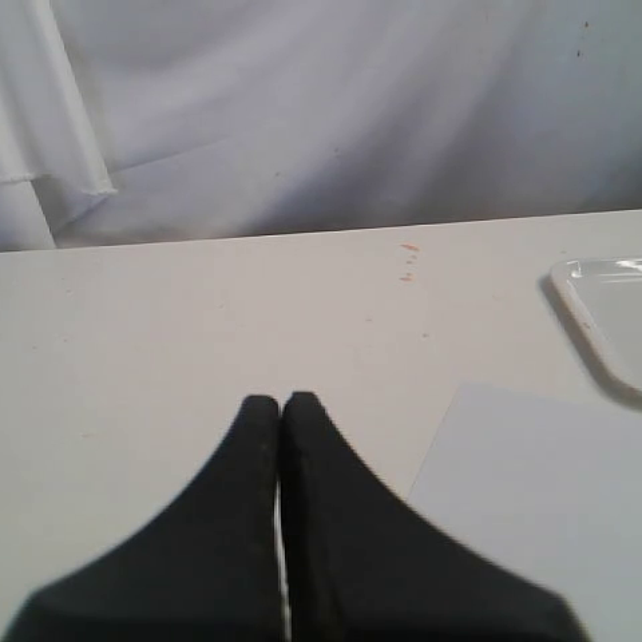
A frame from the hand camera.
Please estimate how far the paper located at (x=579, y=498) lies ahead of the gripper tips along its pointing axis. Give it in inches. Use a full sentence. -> Ignoring sideways offset, the paper located at (x=579, y=498) is ahead of the fingertips along the gripper's pointing direction by 7.6in.
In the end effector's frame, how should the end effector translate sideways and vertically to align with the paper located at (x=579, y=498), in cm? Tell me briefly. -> Move 16.1cm to the right and 15.7cm down.
